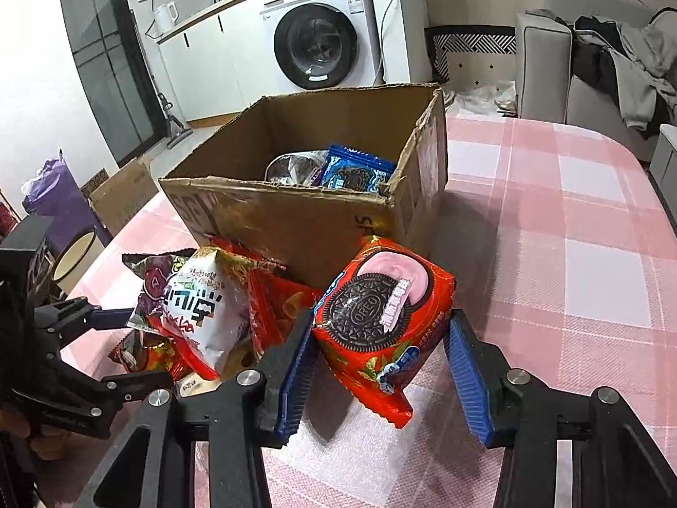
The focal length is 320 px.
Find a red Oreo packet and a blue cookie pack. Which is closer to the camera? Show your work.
Red Oreo packet: at (380, 319), depth ≈ 10.6 cm
Blue cookie pack: at (351, 168), depth ≈ 23.2 cm
Comparison: 10.6 < 23.2
Answer: red Oreo packet
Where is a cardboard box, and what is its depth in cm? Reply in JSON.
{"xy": [314, 231], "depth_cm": 19.7}
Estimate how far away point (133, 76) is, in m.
2.176
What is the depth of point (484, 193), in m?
0.353
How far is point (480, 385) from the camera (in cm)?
7.6
